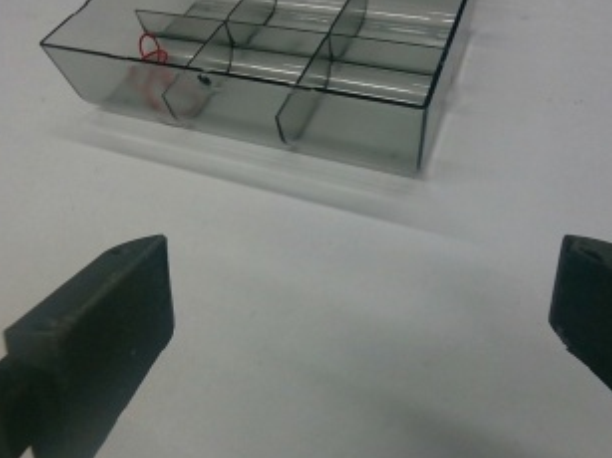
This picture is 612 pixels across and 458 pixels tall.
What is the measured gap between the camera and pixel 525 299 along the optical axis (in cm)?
15.0

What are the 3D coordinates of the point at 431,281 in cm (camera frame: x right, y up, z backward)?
(4.7, -2.0, -15.9)

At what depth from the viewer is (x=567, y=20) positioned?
0.753 feet

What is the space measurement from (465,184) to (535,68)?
85mm

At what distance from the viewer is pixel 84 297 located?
68mm

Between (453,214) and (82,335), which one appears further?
(453,214)

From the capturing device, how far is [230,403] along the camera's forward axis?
0.480 feet

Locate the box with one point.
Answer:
[298, 78]

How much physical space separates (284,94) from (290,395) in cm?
11.1

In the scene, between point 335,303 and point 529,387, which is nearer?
point 529,387

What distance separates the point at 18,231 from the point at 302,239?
13.3 centimetres

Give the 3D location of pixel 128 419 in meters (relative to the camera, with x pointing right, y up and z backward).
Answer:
(-0.060, -0.064, -0.148)

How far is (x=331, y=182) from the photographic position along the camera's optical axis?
192 millimetres

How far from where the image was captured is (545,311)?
5.78 inches

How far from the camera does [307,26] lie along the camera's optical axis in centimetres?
25.9

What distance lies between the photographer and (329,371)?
5.79 inches

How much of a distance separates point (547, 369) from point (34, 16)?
380 mm

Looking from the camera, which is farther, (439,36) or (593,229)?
(439,36)
